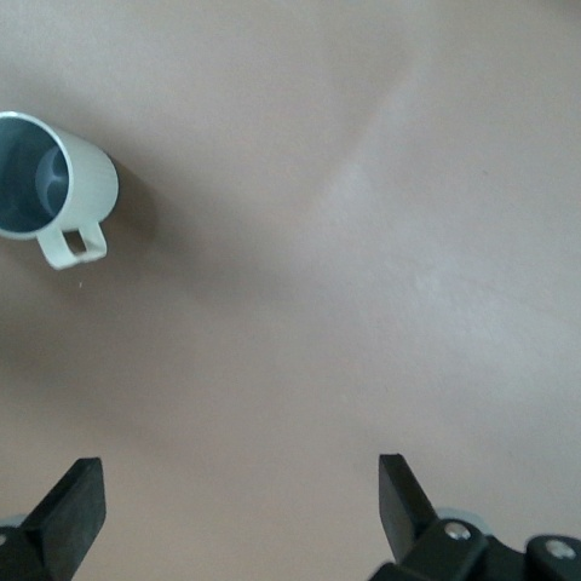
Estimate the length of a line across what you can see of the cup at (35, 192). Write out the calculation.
Actual size ≈ 8.1 cm
Edge pixels: (13, 238), (66, 133)
Apparent size = sqrt((66 - 13)^2 + (238 - 133)^2) = 118 px
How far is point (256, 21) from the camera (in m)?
0.38
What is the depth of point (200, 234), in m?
0.41
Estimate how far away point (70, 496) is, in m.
0.12
